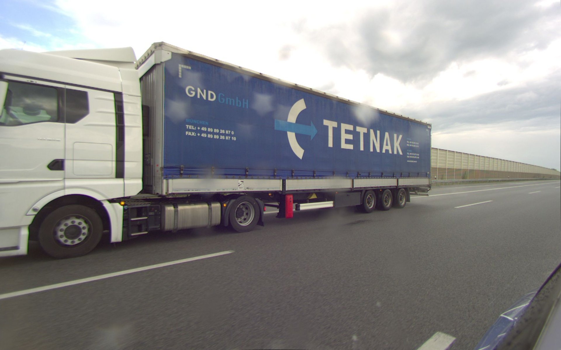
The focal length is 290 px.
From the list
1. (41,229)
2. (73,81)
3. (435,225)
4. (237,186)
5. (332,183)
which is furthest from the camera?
(332,183)

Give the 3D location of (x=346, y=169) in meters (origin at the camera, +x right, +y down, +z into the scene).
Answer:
(2.39, -0.08, 10.00)

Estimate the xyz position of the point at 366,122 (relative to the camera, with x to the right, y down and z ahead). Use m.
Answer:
(3.36, -1.78, 10.89)

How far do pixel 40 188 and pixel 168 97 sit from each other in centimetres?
275

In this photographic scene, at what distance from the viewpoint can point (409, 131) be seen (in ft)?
43.2

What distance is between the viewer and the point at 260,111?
25.1ft

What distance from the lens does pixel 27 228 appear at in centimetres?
461

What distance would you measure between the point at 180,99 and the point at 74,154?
7.62 ft

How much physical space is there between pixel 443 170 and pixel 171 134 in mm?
51517

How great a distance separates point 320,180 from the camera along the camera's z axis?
9.22 metres

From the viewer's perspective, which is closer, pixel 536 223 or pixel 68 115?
pixel 68 115

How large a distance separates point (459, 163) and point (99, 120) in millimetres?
60797

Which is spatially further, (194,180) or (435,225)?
(435,225)

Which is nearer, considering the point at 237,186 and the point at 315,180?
the point at 237,186

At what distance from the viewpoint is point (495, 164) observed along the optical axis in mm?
70684

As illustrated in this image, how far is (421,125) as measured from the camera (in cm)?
1397

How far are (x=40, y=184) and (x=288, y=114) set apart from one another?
5.77m

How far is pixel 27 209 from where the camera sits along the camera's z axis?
4.70 metres

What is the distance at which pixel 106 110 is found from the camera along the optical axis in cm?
536

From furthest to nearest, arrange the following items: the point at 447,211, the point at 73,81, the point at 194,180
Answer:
the point at 447,211 → the point at 194,180 → the point at 73,81

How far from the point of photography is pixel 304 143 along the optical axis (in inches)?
344

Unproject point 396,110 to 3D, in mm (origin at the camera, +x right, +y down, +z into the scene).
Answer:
(5081, -2493, 12364)

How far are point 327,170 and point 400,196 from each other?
5.11m
